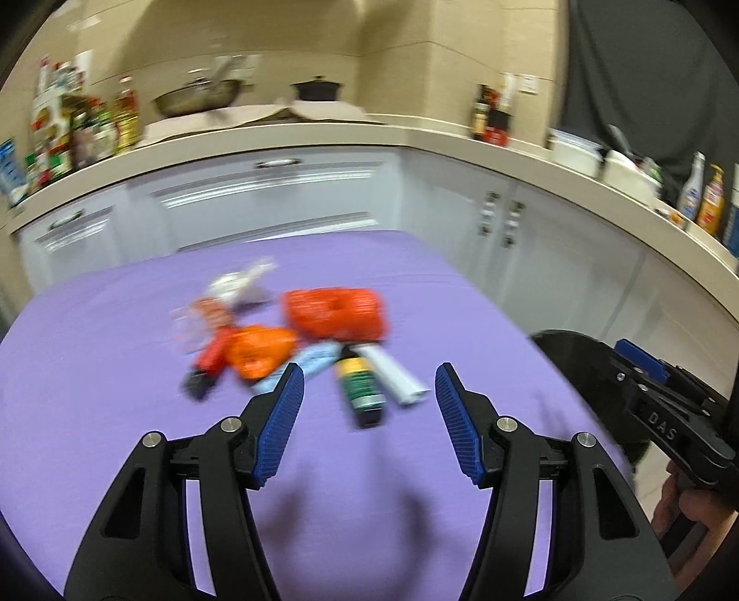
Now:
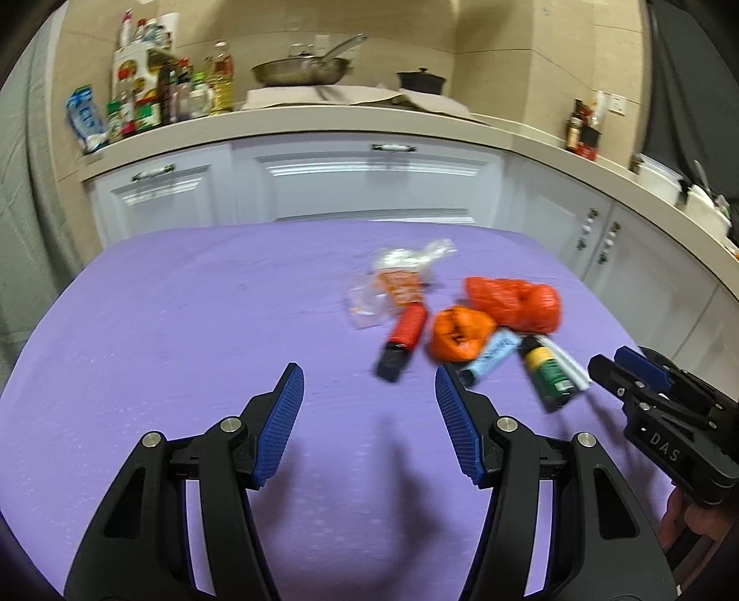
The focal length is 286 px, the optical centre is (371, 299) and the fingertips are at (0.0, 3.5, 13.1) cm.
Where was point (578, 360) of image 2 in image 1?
[410, 367]
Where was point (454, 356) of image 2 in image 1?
[245, 375]
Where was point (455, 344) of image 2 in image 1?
[246, 363]
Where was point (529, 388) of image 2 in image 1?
[339, 403]
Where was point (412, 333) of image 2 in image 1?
[215, 355]
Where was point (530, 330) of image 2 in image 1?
[351, 339]
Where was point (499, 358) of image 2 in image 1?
[310, 372]
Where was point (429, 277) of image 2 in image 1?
[258, 296]
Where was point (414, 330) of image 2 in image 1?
[217, 352]
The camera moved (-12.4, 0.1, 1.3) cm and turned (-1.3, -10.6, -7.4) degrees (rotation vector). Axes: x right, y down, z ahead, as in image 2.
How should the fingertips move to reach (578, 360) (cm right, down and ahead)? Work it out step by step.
In image 1: (410, 367)
Lens distortion: too large to triangulate
Estimated depth ~ 22.2 cm
Right of the camera ~ 20.4 cm
Down from the camera ~ 6.0 cm
From the fingertips = (right, down, depth) - fingertips = (20.4, 6.0, 22.2) - (0.0, 3.5, 13.1) = (20.4, 2.5, 9.1) cm
Is that point where the fingertips would close? no
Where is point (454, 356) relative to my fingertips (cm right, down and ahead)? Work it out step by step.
In image 1: (245, 375)
Lens distortion: too large to triangulate
Estimated depth ~ 20.0 cm
Right of the camera ~ 6.0 cm
Down from the camera ~ 4.2 cm
From the fingertips = (right, down, depth) - fingertips = (6.0, 4.2, 20.0) - (0.0, 3.5, 13.1) = (6.0, 0.7, 6.9) cm
Is that point where the fingertips would close? no
